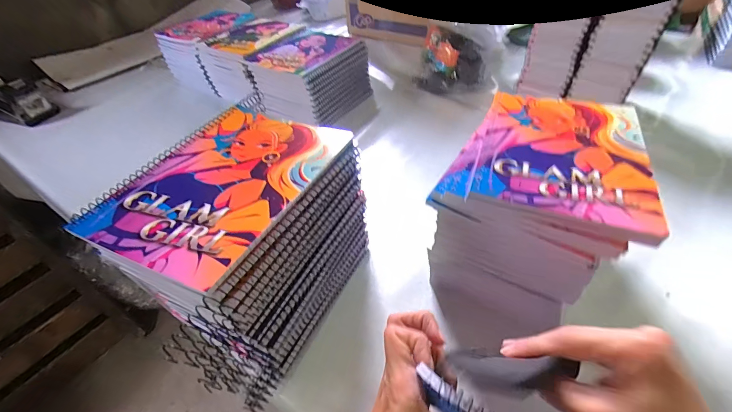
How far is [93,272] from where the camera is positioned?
1.042m

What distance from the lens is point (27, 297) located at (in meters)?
0.992

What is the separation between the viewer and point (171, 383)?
41.91 inches

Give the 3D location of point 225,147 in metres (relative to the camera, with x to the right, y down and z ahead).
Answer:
(-0.138, -0.057, 0.326)

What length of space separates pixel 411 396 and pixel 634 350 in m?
0.128

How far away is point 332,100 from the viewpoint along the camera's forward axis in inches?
26.01

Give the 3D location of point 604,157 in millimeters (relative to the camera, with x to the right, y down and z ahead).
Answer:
(224, -46, 314)

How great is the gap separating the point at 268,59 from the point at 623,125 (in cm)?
56.5

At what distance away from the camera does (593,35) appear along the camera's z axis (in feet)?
1.847

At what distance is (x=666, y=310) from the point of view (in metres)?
0.380

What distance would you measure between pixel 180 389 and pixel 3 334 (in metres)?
0.511

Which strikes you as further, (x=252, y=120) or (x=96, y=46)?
(x=96, y=46)

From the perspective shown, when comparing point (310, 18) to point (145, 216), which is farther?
point (310, 18)

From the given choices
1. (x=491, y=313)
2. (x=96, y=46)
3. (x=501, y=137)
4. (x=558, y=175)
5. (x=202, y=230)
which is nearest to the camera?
(x=202, y=230)

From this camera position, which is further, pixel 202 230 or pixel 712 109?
pixel 712 109

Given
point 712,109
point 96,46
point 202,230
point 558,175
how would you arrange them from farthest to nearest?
point 96,46 → point 712,109 → point 558,175 → point 202,230

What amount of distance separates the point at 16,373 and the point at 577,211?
4.881 feet

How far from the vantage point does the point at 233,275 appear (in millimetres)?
225

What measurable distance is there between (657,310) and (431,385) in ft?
1.129

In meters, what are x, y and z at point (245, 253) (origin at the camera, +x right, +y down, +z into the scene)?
(-0.082, 0.032, 0.229)

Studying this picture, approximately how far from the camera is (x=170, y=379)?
1.070m

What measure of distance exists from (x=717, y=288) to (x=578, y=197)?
0.856 feet

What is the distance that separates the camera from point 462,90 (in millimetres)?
722
